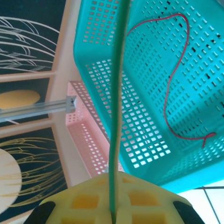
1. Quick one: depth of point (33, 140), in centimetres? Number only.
79.1
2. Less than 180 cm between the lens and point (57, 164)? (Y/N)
Y
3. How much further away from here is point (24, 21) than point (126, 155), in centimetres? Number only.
7.4
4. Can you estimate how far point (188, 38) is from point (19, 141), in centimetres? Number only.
74.2
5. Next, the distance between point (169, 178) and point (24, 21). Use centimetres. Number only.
42.6
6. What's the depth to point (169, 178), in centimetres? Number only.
25.2
